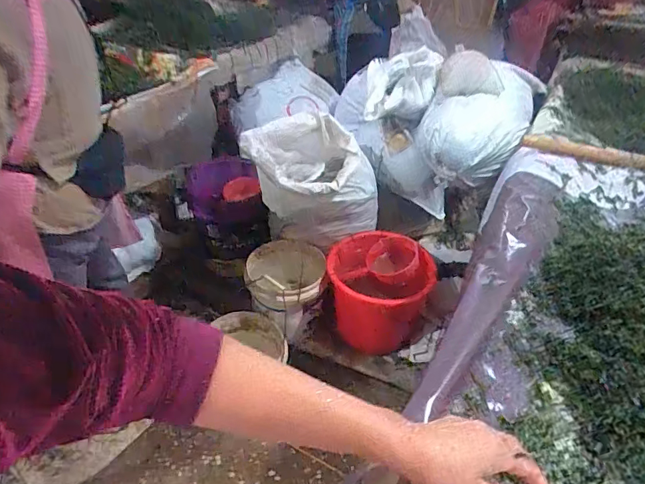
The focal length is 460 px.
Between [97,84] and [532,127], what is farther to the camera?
[532,127]

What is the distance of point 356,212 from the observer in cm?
152.4

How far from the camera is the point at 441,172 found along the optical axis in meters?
1.547

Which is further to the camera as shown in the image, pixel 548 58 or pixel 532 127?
pixel 548 58

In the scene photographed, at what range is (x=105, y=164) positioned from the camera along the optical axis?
123.9cm

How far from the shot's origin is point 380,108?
64.24 inches

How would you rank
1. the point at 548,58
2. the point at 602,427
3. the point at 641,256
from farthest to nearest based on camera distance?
the point at 548,58
the point at 641,256
the point at 602,427

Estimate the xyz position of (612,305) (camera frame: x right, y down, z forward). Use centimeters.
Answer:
(51.5, 11.3, 81.2)

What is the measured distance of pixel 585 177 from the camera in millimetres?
1219

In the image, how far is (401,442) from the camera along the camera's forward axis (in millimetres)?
375

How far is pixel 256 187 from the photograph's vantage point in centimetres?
161.1

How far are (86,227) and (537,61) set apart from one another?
241.4 centimetres

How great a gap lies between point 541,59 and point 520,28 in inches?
10.18

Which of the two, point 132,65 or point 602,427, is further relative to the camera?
point 132,65

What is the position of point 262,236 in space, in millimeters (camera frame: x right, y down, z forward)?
(-213, -20, 1613)

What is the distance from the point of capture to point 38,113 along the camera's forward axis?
2.698 ft

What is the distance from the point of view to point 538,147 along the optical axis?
4.265 ft

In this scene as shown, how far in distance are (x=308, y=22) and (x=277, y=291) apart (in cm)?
123.2

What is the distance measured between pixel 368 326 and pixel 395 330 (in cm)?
9.4

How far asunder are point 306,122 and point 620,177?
35.51 inches

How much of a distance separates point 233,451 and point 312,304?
0.520 metres

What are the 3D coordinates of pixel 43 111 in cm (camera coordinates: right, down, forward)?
(-52.6, -24.6, 86.0)

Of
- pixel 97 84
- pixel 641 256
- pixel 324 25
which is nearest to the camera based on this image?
pixel 641 256
